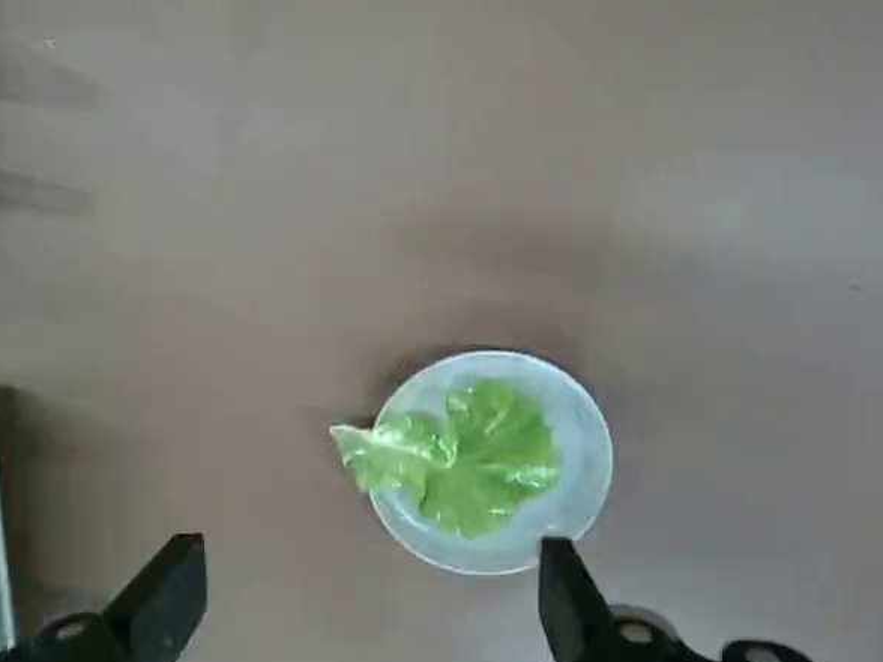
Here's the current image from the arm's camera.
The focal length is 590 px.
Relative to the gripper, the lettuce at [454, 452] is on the right.
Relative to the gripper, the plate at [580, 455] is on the right.
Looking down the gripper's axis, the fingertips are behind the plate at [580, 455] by 11 in.
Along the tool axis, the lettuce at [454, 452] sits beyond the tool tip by 11 in.
